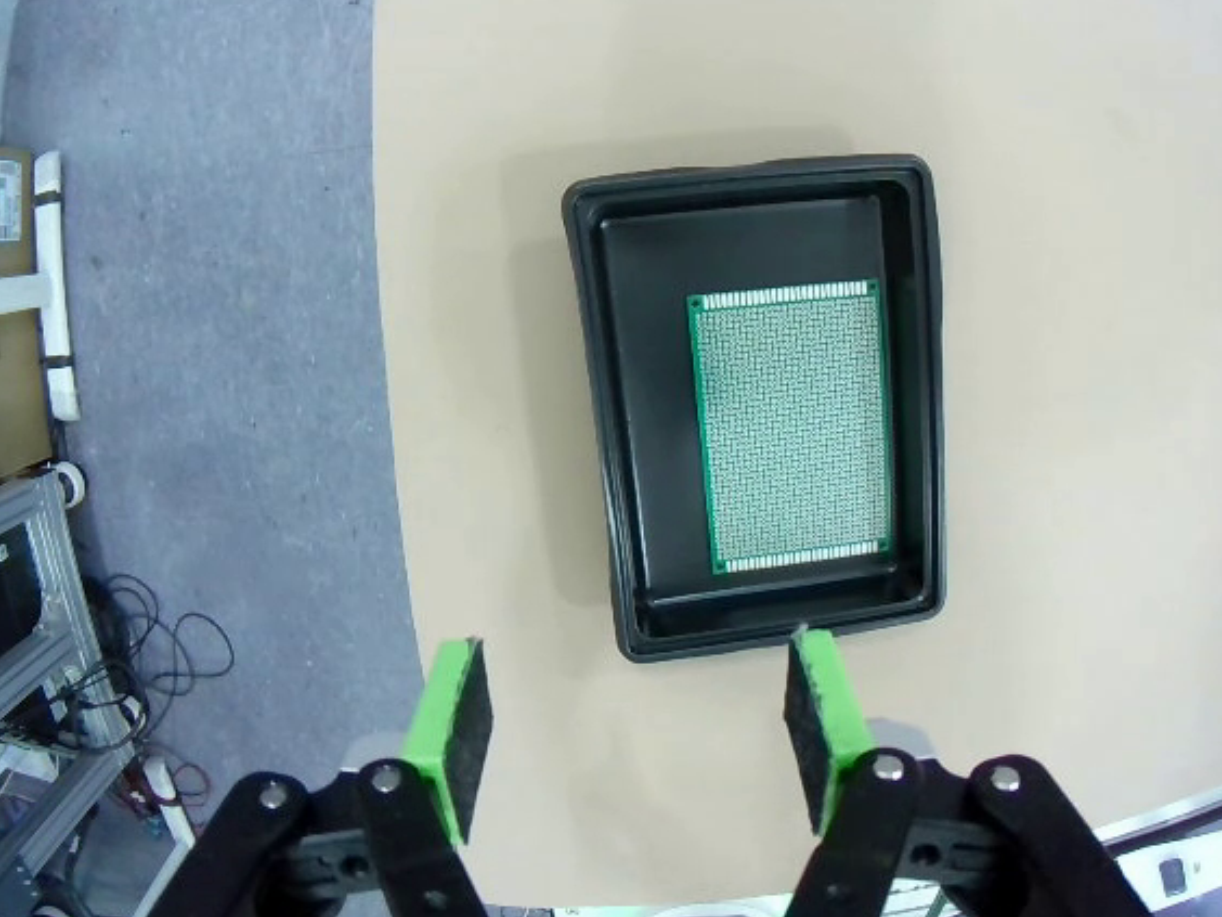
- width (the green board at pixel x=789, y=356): 80 mm
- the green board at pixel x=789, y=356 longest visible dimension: 118 mm
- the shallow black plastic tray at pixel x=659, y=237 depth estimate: 298 mm
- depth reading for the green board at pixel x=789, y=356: 311 mm
